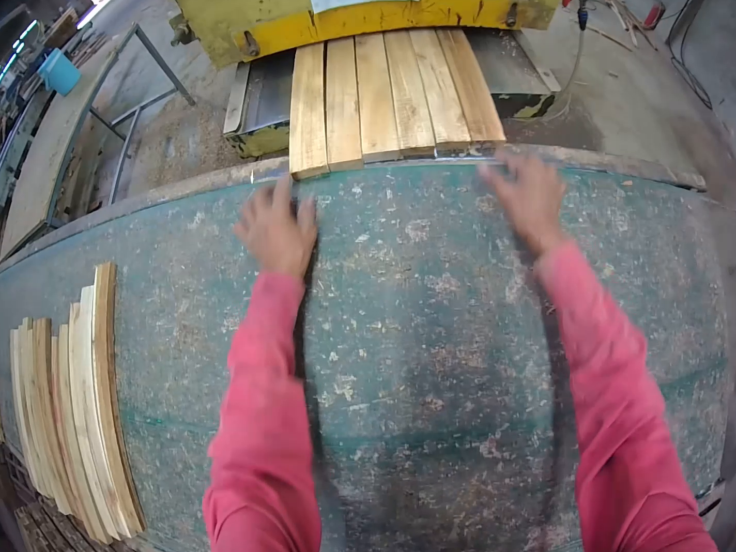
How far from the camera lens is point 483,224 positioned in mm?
432

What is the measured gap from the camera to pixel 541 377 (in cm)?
37.5

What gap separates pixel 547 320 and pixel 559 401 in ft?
0.394

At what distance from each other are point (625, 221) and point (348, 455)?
576 mm

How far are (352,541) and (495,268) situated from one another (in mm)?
451

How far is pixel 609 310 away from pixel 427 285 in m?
0.235

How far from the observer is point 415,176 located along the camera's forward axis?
0.454m

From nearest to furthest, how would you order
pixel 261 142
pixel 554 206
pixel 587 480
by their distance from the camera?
pixel 587 480 < pixel 554 206 < pixel 261 142

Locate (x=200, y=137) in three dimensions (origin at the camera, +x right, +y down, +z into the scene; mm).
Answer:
(-952, -774, 1480)

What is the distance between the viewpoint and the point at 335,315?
0.423 m

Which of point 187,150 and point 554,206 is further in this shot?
point 187,150

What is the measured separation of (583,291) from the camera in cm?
28.2

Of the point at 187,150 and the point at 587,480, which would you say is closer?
the point at 587,480

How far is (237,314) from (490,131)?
18.79 inches

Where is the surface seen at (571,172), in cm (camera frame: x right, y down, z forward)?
(33.3, -18.0, 43.2)

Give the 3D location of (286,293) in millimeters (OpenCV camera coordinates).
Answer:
(-96, 19, 365)

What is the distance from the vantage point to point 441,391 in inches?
15.21

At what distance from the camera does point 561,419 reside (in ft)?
1.168

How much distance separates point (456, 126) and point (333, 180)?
21.1 cm

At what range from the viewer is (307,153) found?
0.459m

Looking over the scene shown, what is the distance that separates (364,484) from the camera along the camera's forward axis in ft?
1.191

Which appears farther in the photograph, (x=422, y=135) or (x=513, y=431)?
(x=422, y=135)

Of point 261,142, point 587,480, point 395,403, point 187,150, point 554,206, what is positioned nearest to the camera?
point 587,480
